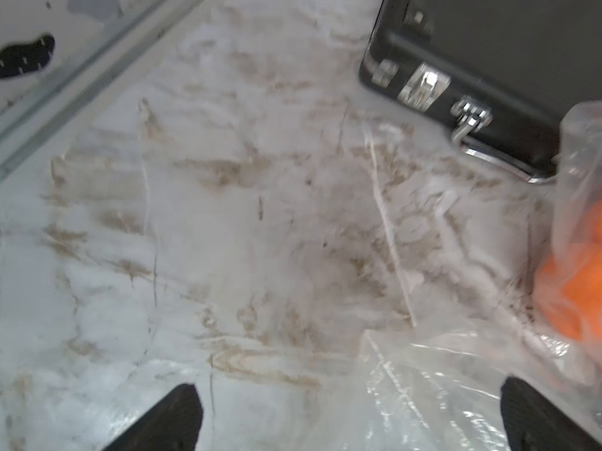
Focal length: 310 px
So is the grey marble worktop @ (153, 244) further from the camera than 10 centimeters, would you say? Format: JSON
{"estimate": true}
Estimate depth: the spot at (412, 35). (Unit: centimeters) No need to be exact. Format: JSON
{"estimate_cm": 19}
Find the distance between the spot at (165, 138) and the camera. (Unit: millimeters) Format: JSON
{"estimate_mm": 232}
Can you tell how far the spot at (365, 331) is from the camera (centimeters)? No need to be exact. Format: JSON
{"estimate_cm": 22}
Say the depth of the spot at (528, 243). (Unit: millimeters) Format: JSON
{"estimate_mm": 244}
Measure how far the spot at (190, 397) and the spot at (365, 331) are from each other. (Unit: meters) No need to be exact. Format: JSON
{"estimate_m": 0.15}
